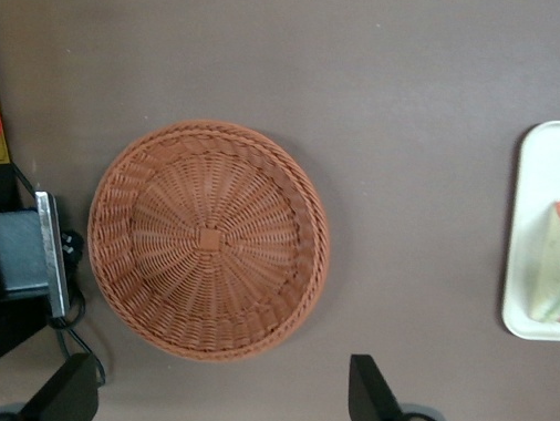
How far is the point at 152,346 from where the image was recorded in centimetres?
58.9

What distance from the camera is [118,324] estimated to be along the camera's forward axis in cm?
58.6

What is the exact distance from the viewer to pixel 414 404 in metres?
0.576

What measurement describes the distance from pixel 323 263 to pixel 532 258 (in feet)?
0.860

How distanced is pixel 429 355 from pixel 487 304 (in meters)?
0.098

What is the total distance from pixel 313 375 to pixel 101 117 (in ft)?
1.448

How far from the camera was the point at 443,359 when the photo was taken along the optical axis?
0.566 metres

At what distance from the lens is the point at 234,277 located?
549mm

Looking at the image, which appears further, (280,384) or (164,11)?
(280,384)

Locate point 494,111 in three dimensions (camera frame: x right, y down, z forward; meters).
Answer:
(0.250, -0.116, 0.516)

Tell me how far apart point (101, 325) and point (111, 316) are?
2.1 centimetres

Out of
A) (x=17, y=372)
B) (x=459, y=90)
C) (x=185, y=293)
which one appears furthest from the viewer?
(x=17, y=372)

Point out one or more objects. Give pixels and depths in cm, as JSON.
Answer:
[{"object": "tray", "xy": [524, 227], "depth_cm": 53.1}]

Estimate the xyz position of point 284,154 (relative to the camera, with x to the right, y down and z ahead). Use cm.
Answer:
(0.5, -6.2, 47.7)

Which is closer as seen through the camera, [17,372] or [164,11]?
[164,11]

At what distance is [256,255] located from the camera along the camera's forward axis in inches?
21.36

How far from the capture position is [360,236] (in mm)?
548

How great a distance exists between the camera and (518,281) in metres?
0.541
